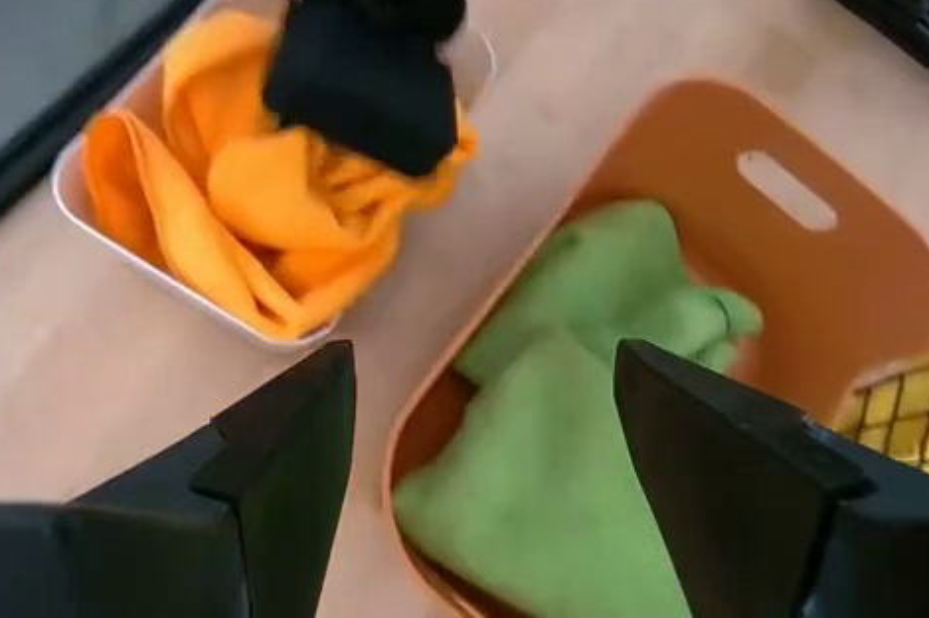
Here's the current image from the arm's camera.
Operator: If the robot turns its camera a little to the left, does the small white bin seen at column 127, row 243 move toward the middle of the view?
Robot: yes
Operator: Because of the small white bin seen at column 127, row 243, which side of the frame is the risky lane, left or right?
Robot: left
